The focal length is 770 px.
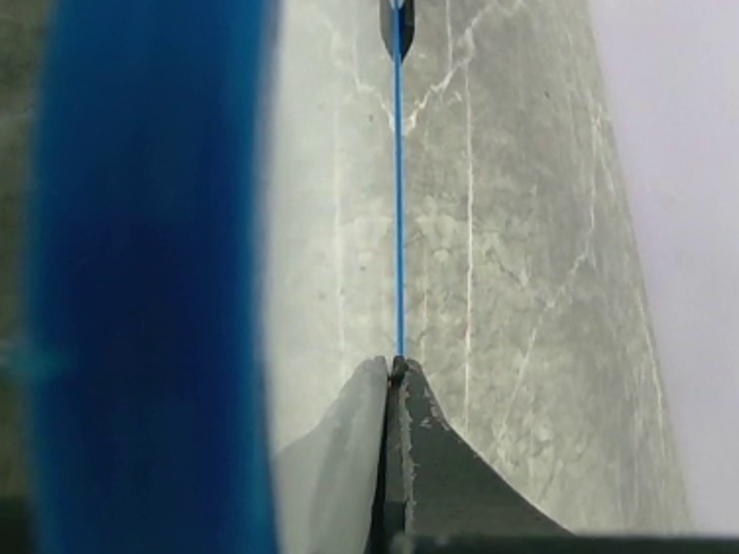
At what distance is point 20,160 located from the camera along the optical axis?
0.551 feet

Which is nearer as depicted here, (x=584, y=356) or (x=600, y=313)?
(x=584, y=356)

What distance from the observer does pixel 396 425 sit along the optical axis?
0.347 feet

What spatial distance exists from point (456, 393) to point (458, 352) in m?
0.020

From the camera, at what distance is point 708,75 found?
0.754 metres

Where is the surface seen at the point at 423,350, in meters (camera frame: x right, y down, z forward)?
(0.022, 0.029, 0.307)

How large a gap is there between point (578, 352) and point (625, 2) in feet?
1.590

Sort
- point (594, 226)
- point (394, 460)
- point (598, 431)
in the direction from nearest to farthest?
point (394, 460), point (598, 431), point (594, 226)

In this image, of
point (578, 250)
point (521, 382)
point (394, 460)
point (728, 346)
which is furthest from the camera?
point (728, 346)

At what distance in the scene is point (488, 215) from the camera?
0.404 metres

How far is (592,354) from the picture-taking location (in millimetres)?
518

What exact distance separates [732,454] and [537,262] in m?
0.398

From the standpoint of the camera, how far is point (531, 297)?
437 millimetres

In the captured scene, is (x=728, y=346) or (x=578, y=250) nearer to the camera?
(x=578, y=250)

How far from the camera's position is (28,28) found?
0.177 m

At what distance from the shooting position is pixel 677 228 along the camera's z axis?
2.486 feet

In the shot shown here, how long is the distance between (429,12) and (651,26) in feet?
1.623

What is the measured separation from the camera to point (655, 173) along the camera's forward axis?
30.49 inches

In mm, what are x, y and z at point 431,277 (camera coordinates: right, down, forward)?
(27, 0, 329)

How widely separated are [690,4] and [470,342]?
59.4 centimetres

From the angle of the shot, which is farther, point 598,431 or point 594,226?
point 594,226

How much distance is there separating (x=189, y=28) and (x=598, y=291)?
54.2cm

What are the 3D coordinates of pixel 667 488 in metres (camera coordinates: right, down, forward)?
(0.252, 0.179, 0.636)
